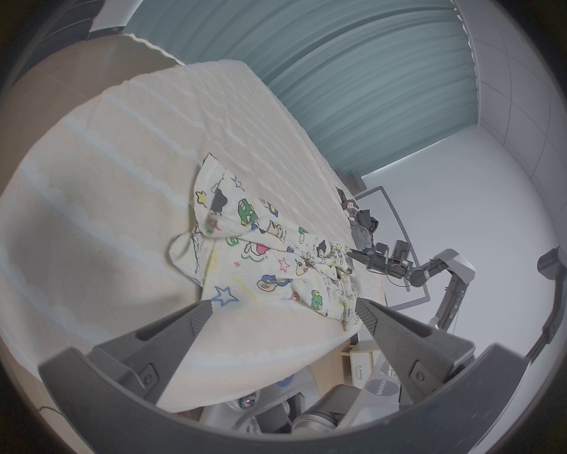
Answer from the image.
**Can you measure point (335, 282) to point (216, 206), in mm? Tell me briefly.**
Just about 359 mm.

**From this vantage point, how far off is point (335, 282), in mm? Tell me briefly.**
The depth is 394 mm.

**What distance is point (231, 249) from the camera at, in mm? Tell me briefly.**
It's roughly 183 mm from the lens.

**camera to point (410, 240) distance pls
Answer in mm. Tell me briefly.**
1357 mm.

**How much farther off is point (384, 123) than point (310, 200), in mm? Tell me briefly.**
I'd say 805 mm.

**Could you check which is nearer to the camera, point (315, 330) or point (216, 206)? Tell me briefly.**
Pretty sure it's point (216, 206).

**How far is point (384, 123) from point (231, 249), in mm? Tell me briefly.**
It's about 2075 mm.

